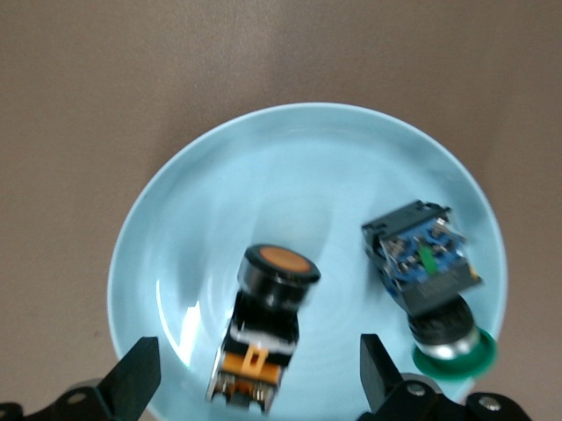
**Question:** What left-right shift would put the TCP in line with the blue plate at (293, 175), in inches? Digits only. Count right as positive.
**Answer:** 0.6

